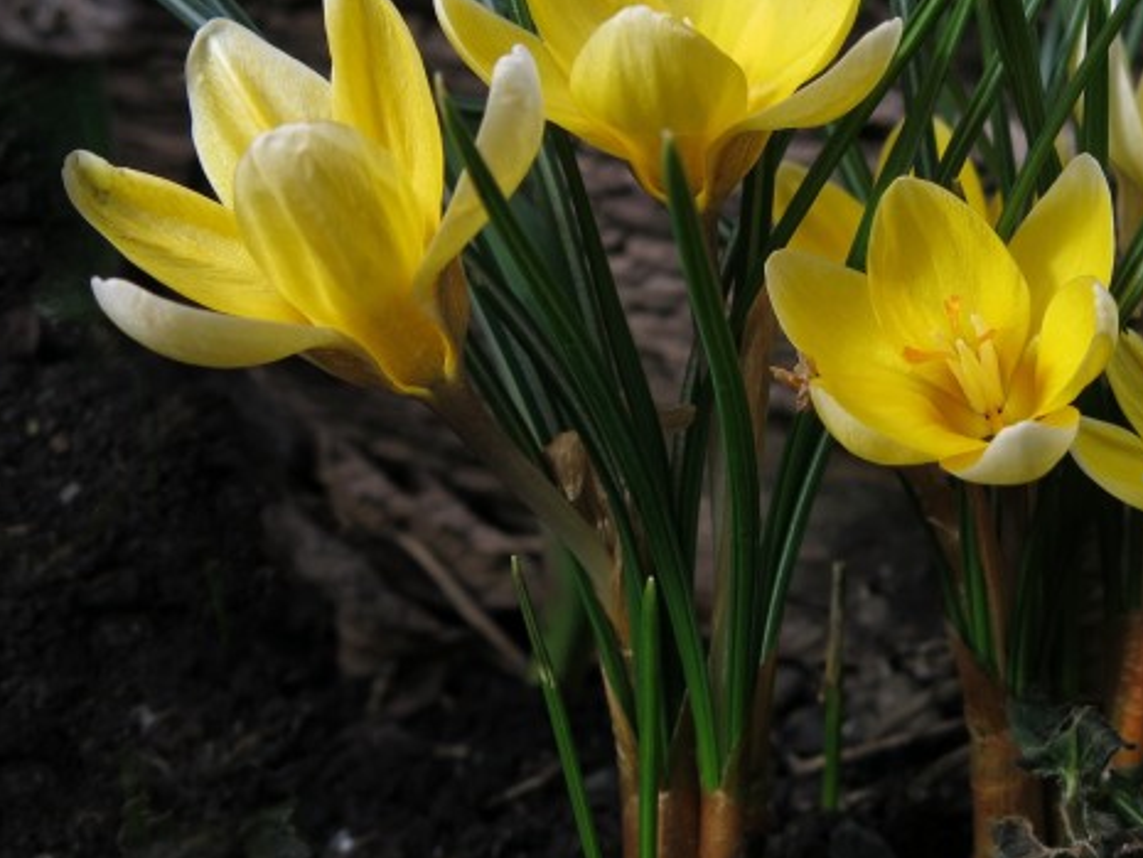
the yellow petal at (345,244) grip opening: 0.6 inches
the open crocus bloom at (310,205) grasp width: 1.9 inches
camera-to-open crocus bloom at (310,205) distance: 10.9 inches
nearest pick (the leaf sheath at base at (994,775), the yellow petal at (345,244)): the yellow petal
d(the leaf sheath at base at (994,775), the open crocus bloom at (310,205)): 4.6 inches
